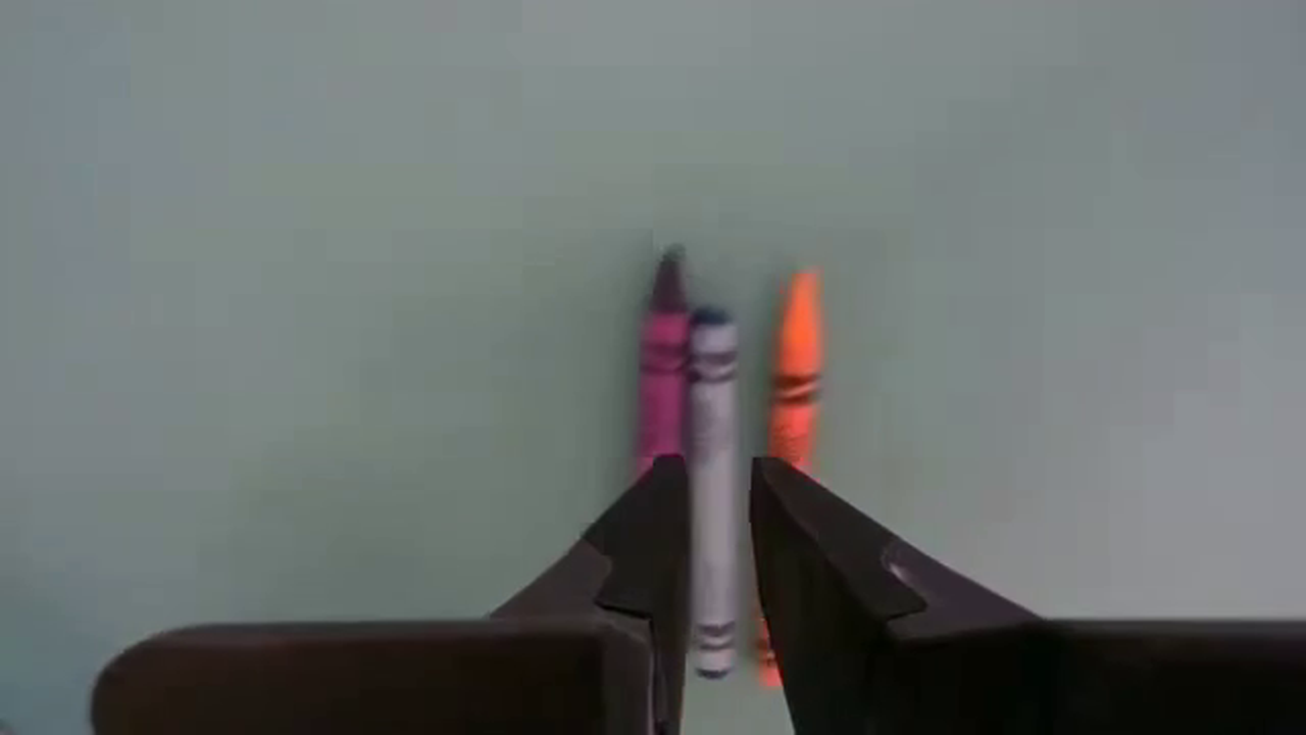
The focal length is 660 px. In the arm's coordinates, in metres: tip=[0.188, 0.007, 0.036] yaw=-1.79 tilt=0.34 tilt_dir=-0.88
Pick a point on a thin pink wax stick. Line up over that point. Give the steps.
Thin pink wax stick: at (664, 368)
Going straight down, the gripper lands at: (658, 437)
Offset right in the picture ~ 0.000 m
Offset up in the picture ~ 0.016 m
Picture right, in the arm's axes = (cos(yaw), sin(yaw)) = (cos(-1.79), sin(-1.79)) = (-0.217, -0.976)
Picture up, in the arm's axes = (-sin(yaw), cos(yaw)) = (0.976, -0.217)
Move = offset right * picture right + offset up * picture up = 0.000 * (-0.217, -0.976) + 0.016 * (0.976, -0.217) = (0.016, -0.003) m
Goal = tip + move = (0.188, 0.007) + (0.016, -0.003) = (0.204, 0.004) m
Distance to move = sqrt(0.016**2 + (-0.003)**2) = 0.016 m
Lined up to begin with (within 0.02 m)? 0.016 < 0.02, so yes
